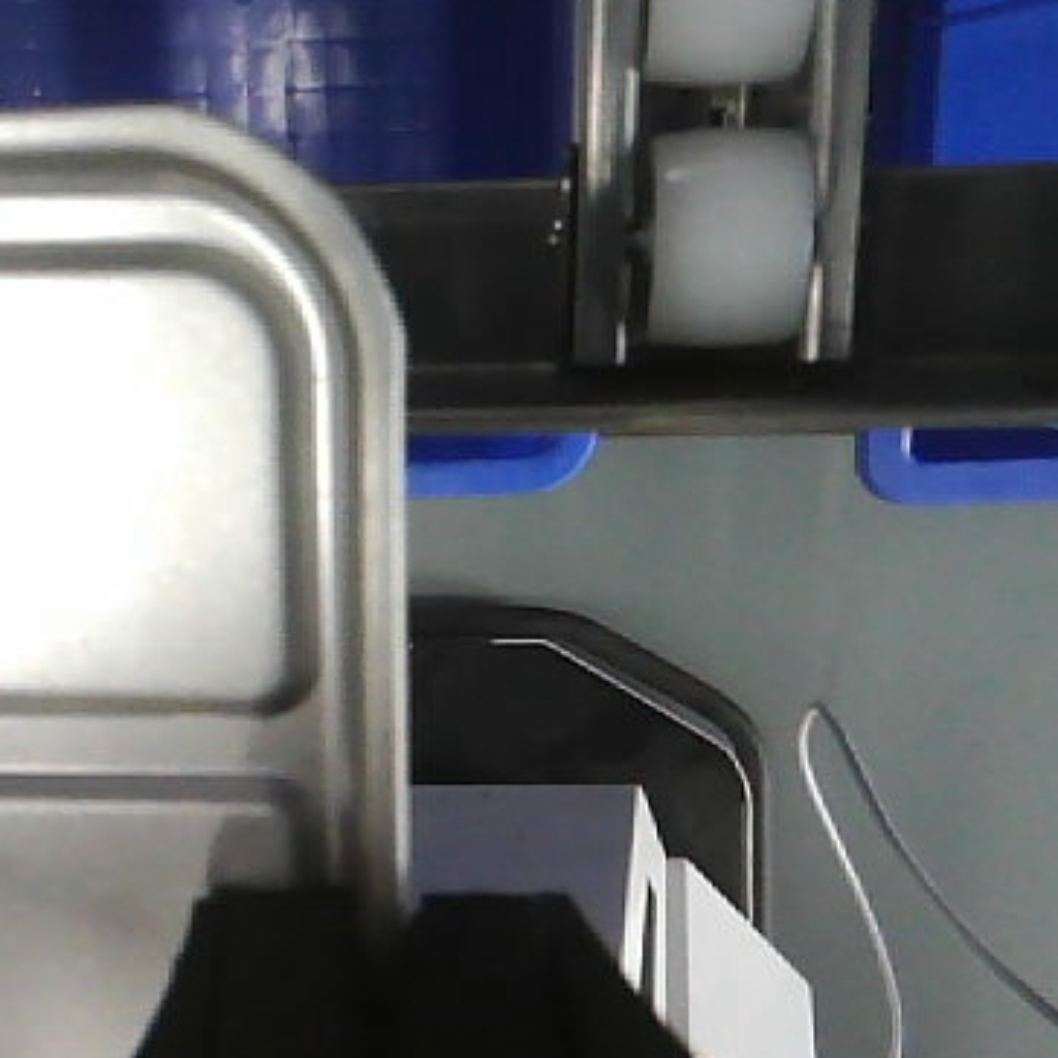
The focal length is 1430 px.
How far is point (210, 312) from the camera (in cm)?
11.7
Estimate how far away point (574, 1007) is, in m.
0.095
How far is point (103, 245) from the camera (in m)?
0.117
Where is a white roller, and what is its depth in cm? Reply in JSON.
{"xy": [736, 190], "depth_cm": 20.8}
